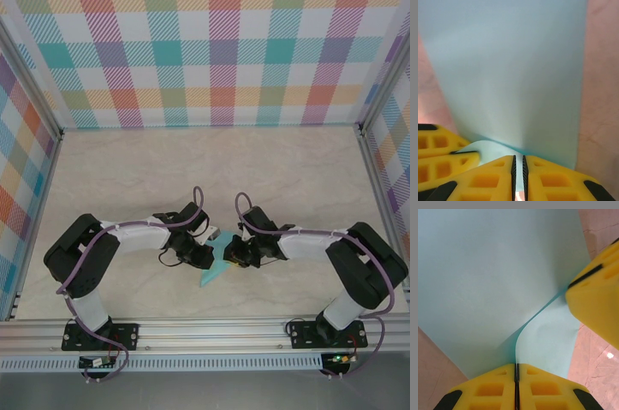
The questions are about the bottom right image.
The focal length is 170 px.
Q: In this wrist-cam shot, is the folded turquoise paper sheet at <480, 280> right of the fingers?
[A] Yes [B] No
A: [B]
